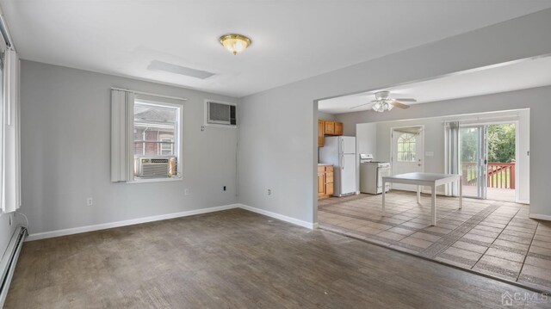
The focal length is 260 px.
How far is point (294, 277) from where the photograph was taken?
2.55 m

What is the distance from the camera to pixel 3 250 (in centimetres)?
258

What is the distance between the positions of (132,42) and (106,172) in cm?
218

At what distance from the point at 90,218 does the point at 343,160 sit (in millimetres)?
5662

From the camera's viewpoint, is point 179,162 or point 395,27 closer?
point 395,27

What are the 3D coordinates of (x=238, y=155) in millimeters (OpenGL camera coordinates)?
(-810, -19, -5684)

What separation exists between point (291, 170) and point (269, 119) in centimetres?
110

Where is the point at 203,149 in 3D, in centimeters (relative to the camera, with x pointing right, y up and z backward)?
(-142, 10, -517)

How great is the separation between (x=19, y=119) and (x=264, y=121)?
349cm

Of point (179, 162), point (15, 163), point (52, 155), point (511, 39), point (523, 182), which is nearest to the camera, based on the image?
point (511, 39)

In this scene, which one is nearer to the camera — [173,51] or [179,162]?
[173,51]

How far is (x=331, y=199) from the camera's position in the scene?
22.1ft

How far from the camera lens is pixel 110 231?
3924 mm

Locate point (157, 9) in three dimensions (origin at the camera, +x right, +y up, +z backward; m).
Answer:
(-1.01, 1.25, -2.25)

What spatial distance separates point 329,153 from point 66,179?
5711 millimetres

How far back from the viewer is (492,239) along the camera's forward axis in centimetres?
359

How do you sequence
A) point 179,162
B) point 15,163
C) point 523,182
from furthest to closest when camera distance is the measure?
point 523,182
point 179,162
point 15,163

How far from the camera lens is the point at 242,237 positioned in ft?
12.2

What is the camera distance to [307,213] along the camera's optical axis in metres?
4.27

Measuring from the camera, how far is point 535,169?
15.6 ft

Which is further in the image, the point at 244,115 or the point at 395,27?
the point at 244,115

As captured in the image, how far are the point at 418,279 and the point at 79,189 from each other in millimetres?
4514

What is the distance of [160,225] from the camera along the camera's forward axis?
14.0ft
